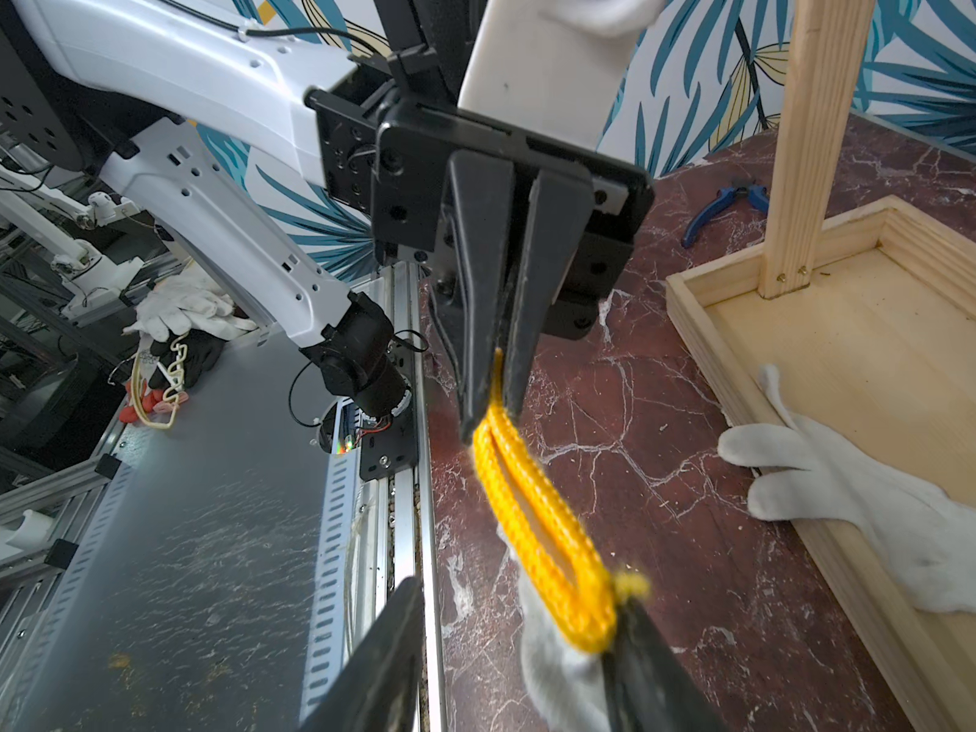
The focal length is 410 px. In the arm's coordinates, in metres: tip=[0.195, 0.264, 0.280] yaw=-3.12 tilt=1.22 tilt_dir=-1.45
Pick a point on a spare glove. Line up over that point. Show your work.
Spare glove: pixel (897, 513)
Going straight down, the gripper lands at: (611, 711)
Error right in the image ≈ 0.218 m
Error up in the image ≈ 0.097 m
Image right, in the arm's axes = (cos(yaw), sin(yaw)) = (cos(-3.12), sin(-3.12)) = (-1.000, -0.022)
Image up, in the arm's axes = (-sin(yaw), cos(yaw)) = (0.022, -1.000)
Move = error right × image right + error up × image up = 0.218 × (-1.000, -0.022) + 0.097 × (0.022, -1.000) = (-0.216, -0.102) m
New position = tip + move = (0.195, 0.264) + (-0.216, -0.102) = (-0.021, 0.162) m
Length of the move = √((-0.216)² + (-0.102)²) = 0.239 m
Lined up before moving (within 0.02 m)? 0.239 ≥ 0.02, so no
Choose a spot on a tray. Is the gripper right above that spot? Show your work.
Tray: pixel (851, 356)
Going straight down, the gripper lands at: (611, 711)
Error right in the image ≈ 0.259 m
Error up in the image ≈ 0.235 m
Image right, in the arm's axes = (cos(yaw), sin(yaw)) = (cos(-3.12), sin(-3.12)) = (-1.000, -0.022)
Image up, in the arm's axes = (-sin(yaw), cos(yaw)) = (0.022, -1.000)
Move = error right × image right + error up × image up = 0.259 × (-1.000, -0.022) + 0.235 × (0.022, -1.000) = (-0.254, -0.241) m
New position = tip + move = (0.195, 0.264) + (-0.254, -0.241) = (-0.059, 0.023) m
Length of the move = √((-0.254)² + (-0.241)²) = 0.350 m
Lined up (within 0.02 m)? 0.350 ≥ 0.02, so no
